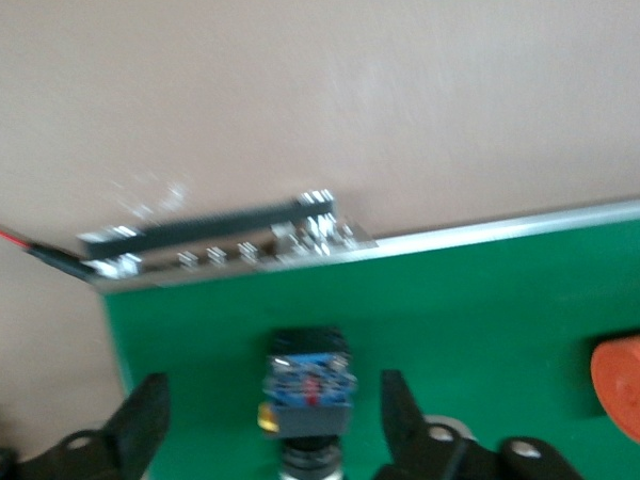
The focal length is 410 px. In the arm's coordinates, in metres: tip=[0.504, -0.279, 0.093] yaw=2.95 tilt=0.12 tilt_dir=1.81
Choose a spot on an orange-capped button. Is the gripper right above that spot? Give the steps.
Orange-capped button: pixel (614, 365)
Going straight down, the gripper lands at: (276, 364)
Error right in the picture ≈ 0.163 m
Error up in the picture ≈ -0.013 m
Picture right, in the arm's axes = (cos(yaw), sin(yaw)) = (cos(2.95), sin(2.95)) = (-0.982, 0.190)
Picture up, in the arm's axes = (-sin(yaw), cos(yaw)) = (-0.190, -0.982)
Move = error right × picture right + error up × picture up = 0.163 × (-0.982, 0.190) + (-0.013) × (-0.190, -0.982) = (-0.158, 0.044) m
New position = tip + move = (0.504, -0.279) + (-0.158, 0.044) = (0.346, -0.235) m
Length of the move = √((-0.158)² + 0.044²) = 0.164 m
Lined up (within 0.02 m)? 0.164 ≥ 0.02, so no
